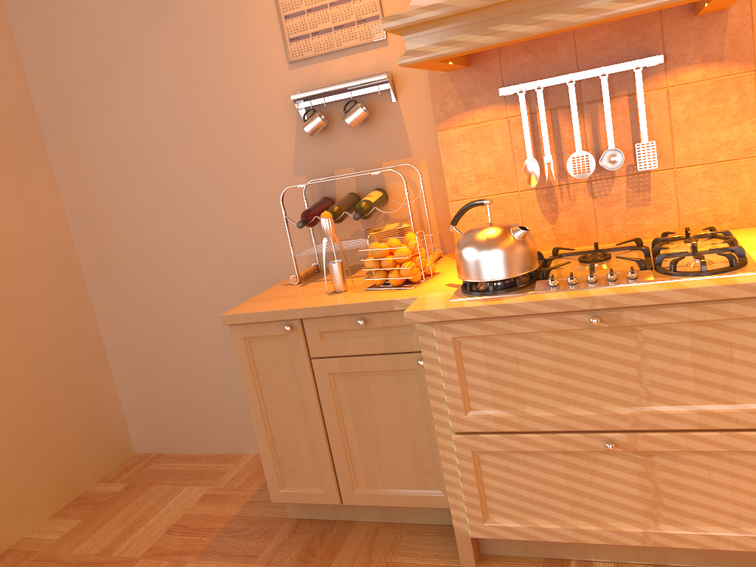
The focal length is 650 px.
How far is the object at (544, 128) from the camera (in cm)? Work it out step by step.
Opposite edges: (537, 88), (548, 180)
Actual size ~ 30.7 cm
Apparent size = sqrt((548 - 537)**2 + (180 - 88)**2) = 93 px
Distance = focal length * actual size / apparent size = 650 * 30.7 / 93 = 214.6 cm
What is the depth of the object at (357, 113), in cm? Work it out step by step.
Opposite edges: (346, 102), (364, 120)
Actual size ~ 9.6 cm
Apparent size = sqrt((364 - 346)**2 + (120 - 102)**2) = 25 px
Distance = focal length * actual size / apparent size = 650 * 9.6 / 25 = 249.6 cm
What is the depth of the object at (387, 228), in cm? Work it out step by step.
Opposite edges: (364, 230), (410, 224)
Actual size ~ 17.5 cm
Apparent size = sqrt((410 - 364)**2 + (230 - 224)**2) = 46 px
Distance = focal length * actual size / apparent size = 650 * 17.5 / 46 = 247.3 cm
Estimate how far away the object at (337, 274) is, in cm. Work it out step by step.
Opposite edges: (335, 260), (342, 292)
Actual size ~ 11.5 cm
Apparent size = sqrt((342 - 335)**2 + (292 - 260)**2) = 33 px
Distance = focal length * actual size / apparent size = 650 * 11.5 / 33 = 226.5 cm
